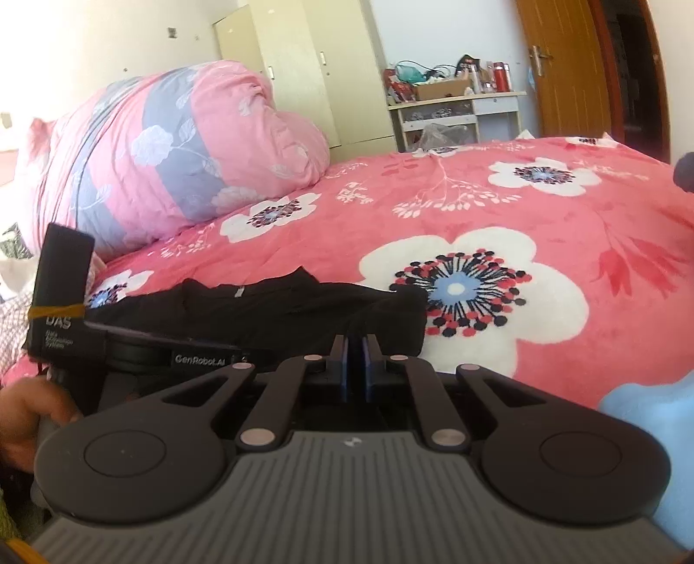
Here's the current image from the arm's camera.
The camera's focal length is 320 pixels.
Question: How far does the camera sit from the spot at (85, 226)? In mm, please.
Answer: About 625 mm.

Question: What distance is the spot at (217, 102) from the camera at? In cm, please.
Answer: About 67.1 cm.

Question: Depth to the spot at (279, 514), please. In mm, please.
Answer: About 36 mm.

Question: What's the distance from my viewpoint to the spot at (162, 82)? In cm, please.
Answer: About 67.7 cm.

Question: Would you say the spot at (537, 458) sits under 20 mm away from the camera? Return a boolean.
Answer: False

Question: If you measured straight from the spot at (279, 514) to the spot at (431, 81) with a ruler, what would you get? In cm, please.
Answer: About 212.3 cm.

